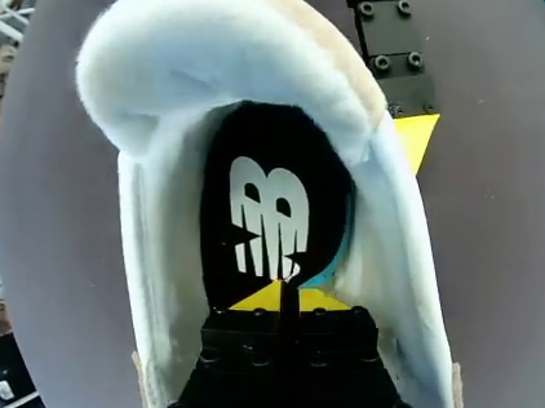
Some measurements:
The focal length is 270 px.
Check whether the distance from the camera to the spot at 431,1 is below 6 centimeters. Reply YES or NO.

NO

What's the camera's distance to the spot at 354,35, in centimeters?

13.6 centimeters

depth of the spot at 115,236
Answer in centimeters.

16.3 centimeters

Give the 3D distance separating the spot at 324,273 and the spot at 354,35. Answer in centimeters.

13.5 centimeters

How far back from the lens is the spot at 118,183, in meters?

0.163 meters

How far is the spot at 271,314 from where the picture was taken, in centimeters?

7.9 centimeters

